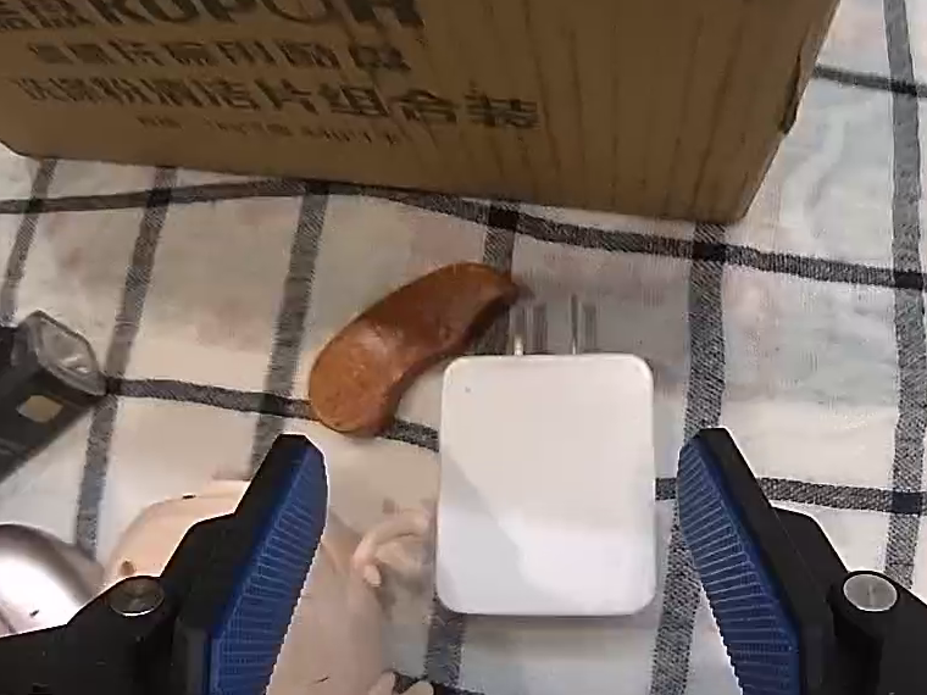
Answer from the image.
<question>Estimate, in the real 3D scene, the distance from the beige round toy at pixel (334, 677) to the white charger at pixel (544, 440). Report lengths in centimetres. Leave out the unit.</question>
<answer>6.4</answer>
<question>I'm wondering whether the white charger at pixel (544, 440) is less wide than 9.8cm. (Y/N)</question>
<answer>Y.</answer>
